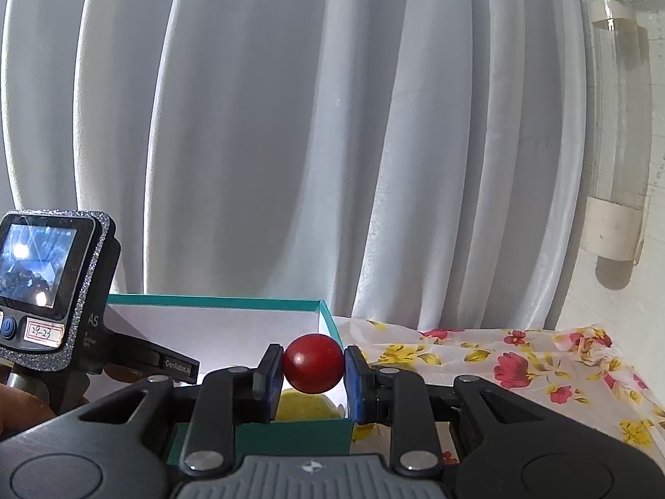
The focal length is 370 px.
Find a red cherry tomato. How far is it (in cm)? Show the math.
Pixel: (313, 362)
Edge pixels: (313, 333), (313, 393)
Apparent size = 393 - 333 = 60 px
Real size ~ 2.3 cm
Distance = focal length * real size / apparent size = 370 * 2.3 / 60 = 14.2 cm
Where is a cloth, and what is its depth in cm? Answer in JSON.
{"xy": [574, 373], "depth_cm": 43.1}
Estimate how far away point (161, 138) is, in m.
0.445
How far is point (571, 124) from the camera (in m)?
0.474
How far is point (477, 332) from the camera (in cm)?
55.9
